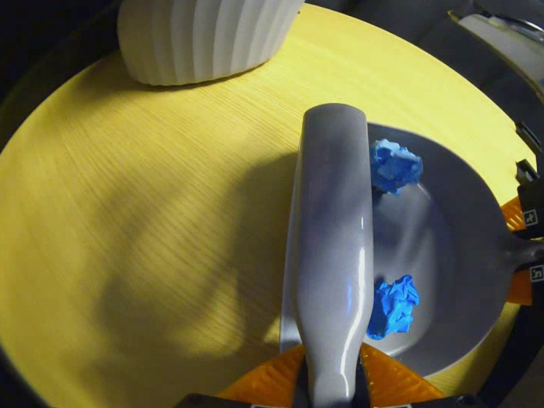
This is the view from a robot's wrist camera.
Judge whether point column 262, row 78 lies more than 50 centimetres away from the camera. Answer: nope
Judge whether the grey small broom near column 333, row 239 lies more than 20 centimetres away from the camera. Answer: nope
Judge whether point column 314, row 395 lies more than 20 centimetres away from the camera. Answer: nope
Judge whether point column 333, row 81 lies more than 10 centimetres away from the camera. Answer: yep
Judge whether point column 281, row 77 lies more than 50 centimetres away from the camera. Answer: nope
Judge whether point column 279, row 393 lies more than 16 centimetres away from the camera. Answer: nope
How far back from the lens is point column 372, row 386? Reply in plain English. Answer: Its depth is about 6.3 centimetres.
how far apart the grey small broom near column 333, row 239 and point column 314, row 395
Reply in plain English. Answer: They're about 7.5 centimetres apart.
